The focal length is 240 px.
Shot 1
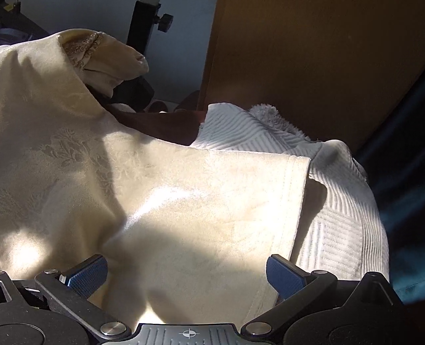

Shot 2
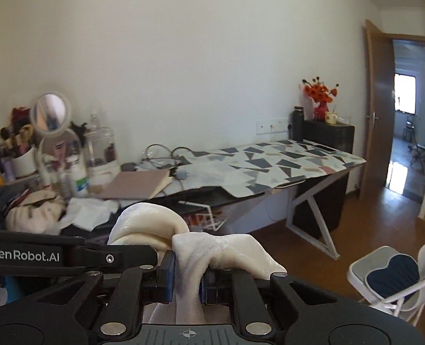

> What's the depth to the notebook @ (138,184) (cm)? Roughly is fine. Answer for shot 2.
It's roughly 95 centimetres from the lens.
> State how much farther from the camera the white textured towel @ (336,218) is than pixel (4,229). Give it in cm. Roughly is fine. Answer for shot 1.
The white textured towel @ (336,218) is farther by 9 centimetres.
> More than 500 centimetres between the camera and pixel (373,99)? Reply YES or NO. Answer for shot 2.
NO
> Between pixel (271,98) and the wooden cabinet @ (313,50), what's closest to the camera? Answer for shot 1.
I'd say the wooden cabinet @ (313,50).
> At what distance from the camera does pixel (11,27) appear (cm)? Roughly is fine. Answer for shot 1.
I'd say 52 centimetres.
